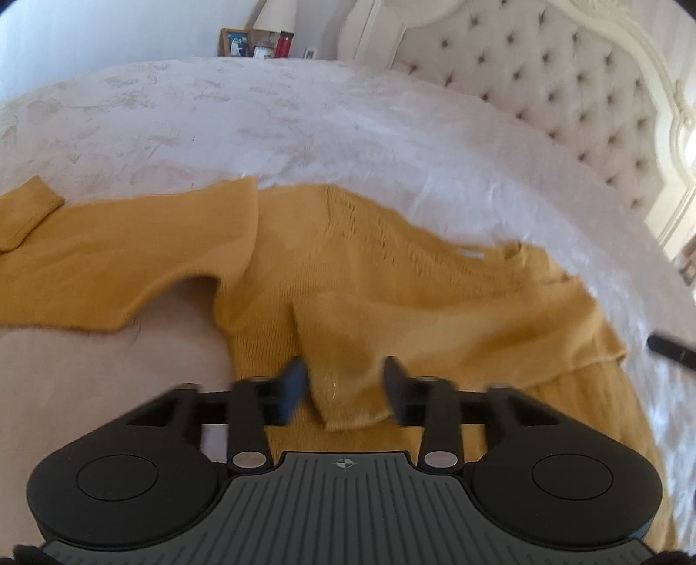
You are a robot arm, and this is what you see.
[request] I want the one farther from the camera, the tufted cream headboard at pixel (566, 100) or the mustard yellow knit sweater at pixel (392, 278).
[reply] The tufted cream headboard
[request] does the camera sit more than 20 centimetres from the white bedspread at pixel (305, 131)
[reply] Yes
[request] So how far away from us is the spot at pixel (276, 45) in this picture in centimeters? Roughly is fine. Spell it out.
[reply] One hundred ten centimetres
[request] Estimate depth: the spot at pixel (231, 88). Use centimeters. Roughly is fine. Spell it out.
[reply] Forty-four centimetres
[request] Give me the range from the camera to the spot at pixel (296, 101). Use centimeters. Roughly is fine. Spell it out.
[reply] Forty-nine centimetres
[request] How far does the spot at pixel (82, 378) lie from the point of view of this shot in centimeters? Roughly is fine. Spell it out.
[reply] Eleven centimetres
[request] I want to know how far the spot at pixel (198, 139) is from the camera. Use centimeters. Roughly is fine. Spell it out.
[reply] Twenty-nine centimetres
